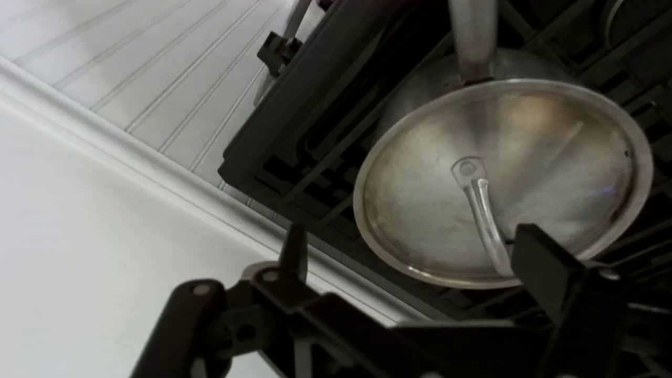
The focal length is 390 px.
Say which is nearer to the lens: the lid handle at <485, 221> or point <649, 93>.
lid handle at <485, 221>
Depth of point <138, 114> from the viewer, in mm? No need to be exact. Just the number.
502
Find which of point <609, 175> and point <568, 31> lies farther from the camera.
point <568, 31>
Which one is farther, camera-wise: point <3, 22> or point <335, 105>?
point <3, 22>
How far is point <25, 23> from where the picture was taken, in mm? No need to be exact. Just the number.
471
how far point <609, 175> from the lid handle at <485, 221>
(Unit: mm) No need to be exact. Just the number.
91
